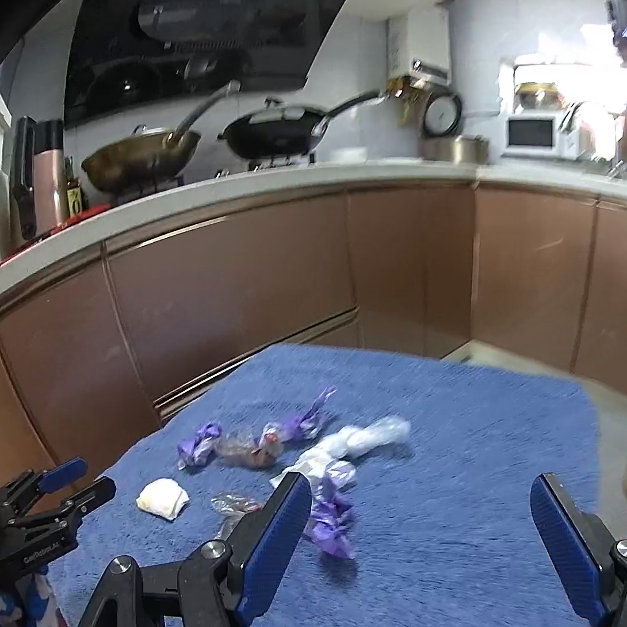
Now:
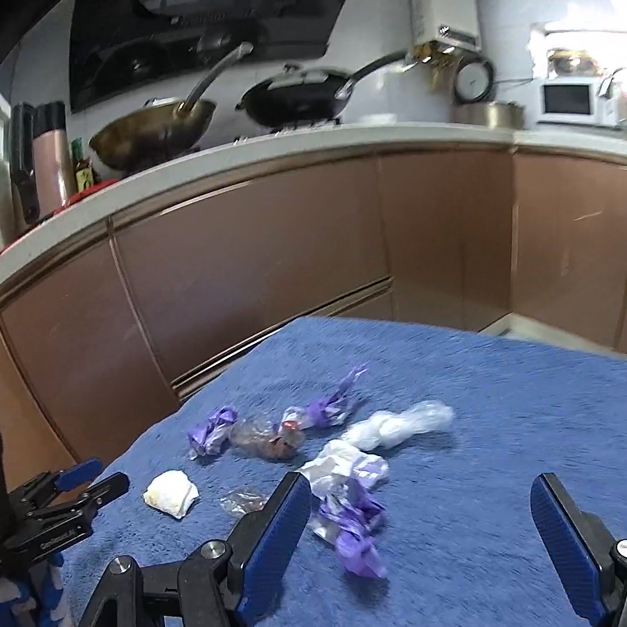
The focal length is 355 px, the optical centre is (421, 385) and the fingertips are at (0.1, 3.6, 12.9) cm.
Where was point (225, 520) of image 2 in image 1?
[215, 521]
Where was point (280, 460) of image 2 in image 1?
[261, 469]
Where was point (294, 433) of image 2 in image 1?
[275, 444]
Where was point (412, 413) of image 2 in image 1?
[375, 427]
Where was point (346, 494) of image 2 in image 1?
[321, 492]
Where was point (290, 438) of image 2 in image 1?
[271, 448]
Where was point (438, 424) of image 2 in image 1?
[397, 436]
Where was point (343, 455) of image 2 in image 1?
[317, 460]
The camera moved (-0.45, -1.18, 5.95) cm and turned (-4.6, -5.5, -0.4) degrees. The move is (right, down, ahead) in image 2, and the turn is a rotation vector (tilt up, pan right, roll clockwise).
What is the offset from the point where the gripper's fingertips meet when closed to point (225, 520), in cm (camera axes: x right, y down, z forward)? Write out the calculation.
Match in image 1: (215, 521)
Lens distortion: too large to triangulate
Depth by eye ≈ 28.4 cm
Right of the camera ≈ -18.7 cm
Down from the camera ≈ 13.0 cm
From the fingertips = (right, down, depth) - fingertips = (-18.7, 13.0, 28.4) - (0.1, 3.6, 12.9) = (-18.8, 9.4, 15.5) cm
Between the fingers? no
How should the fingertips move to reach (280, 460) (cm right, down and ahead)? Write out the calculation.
Match in image 1: (261, 469)
Lens distortion: too large to triangulate
Depth by eye ≈ 34.7 cm
Right of the camera ≈ -14.8 cm
Down from the camera ≈ 7.9 cm
From the fingertips = (right, down, depth) - fingertips = (-14.8, 7.9, 34.7) - (0.1, 3.6, 12.9) = (-14.9, 4.3, 21.8) cm
Between the fingers? no
